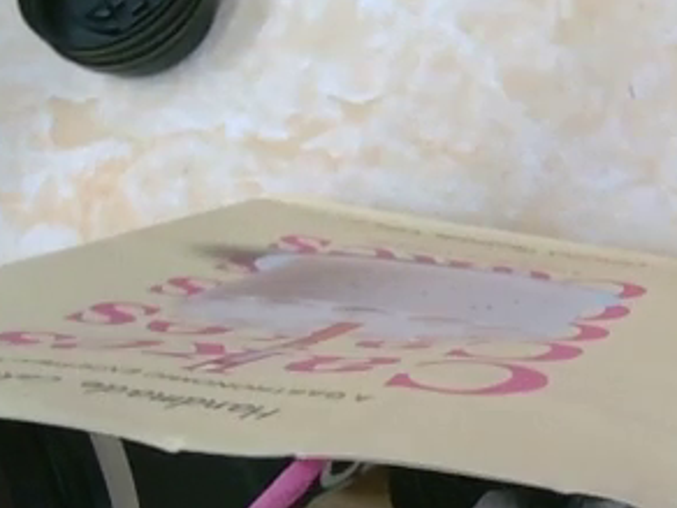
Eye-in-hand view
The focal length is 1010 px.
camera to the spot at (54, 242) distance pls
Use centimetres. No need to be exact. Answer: It's 54 cm away.
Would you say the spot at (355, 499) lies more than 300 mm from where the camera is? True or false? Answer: True
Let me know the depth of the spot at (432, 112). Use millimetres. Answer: About 484 mm from the camera.
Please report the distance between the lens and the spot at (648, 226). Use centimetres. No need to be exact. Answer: 43 cm or so.
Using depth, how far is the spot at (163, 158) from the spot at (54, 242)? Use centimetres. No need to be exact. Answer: ~7 cm
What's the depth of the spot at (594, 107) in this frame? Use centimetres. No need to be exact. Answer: Close to 45 cm.
